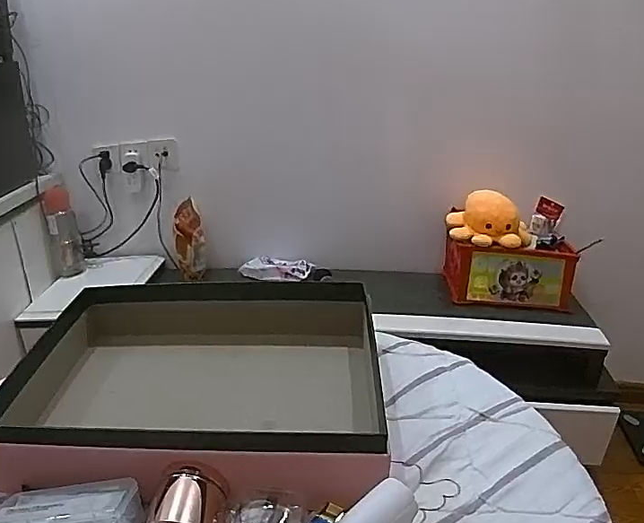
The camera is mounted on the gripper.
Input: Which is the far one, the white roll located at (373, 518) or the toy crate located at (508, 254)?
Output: toy crate
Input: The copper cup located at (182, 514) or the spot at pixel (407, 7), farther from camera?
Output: spot at pixel (407, 7)
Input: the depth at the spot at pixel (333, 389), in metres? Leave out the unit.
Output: 0.45
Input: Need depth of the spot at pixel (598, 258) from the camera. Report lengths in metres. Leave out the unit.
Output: 1.55
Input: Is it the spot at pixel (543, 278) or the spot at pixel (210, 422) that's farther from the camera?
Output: spot at pixel (543, 278)
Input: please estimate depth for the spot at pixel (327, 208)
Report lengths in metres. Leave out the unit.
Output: 1.55
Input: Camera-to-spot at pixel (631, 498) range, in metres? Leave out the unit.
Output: 1.23
